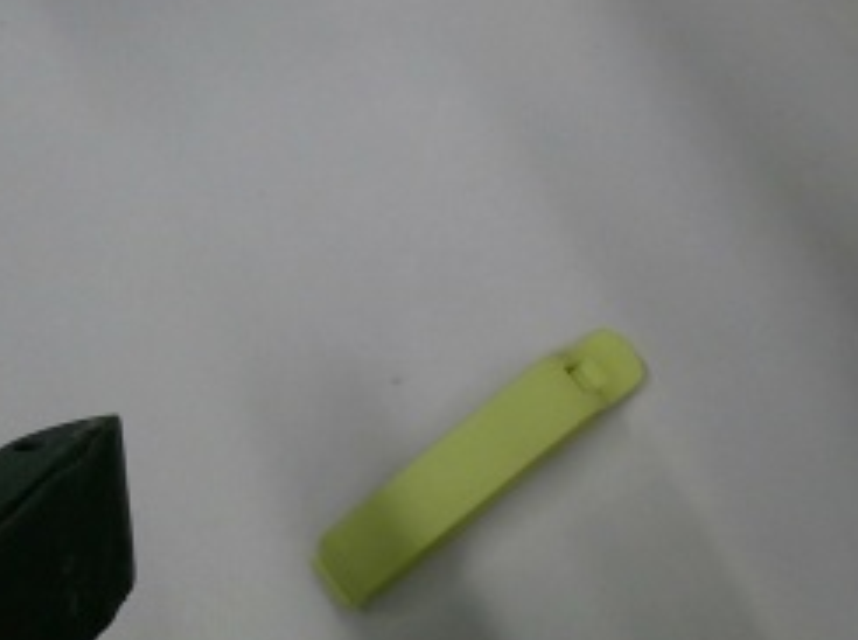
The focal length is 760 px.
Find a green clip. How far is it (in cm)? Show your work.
Position in the image: (586, 375)
Opposite edges: (325, 582), (627, 343)
Size in the image = sqrt((627 - 325)^2 + (582 - 343)^2) = 385 px
Actual size: about 7.0 cm
Depth = focal length * actual size / size in the image = 760 * 7.0 / 385 = 13.8 cm
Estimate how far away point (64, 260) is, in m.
0.166
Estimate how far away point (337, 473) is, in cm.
14.5
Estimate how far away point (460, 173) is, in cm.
15.9
